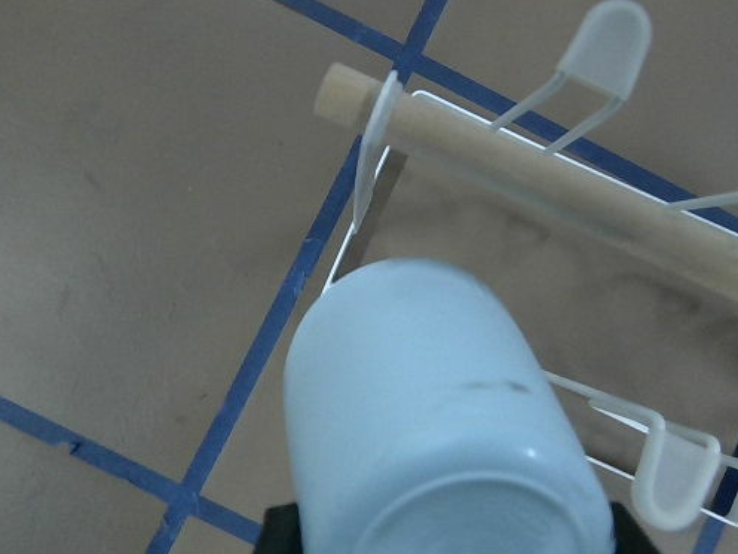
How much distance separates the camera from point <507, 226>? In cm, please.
33.6
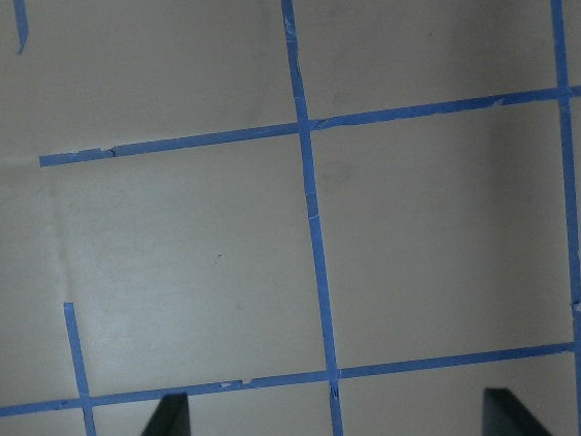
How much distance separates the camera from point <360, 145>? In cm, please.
44.7
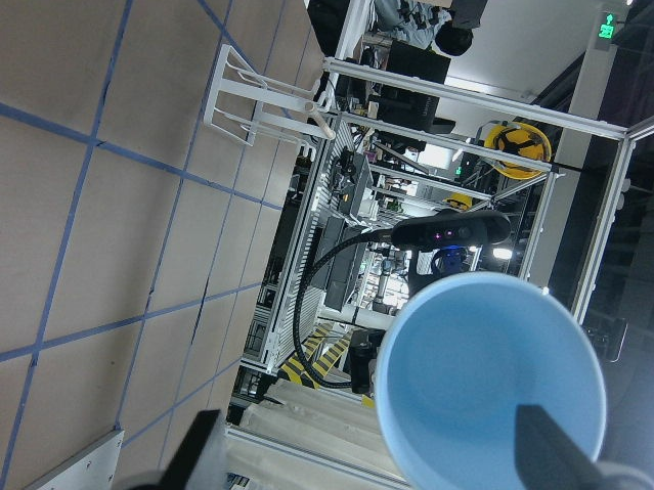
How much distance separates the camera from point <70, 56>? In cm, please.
46.8
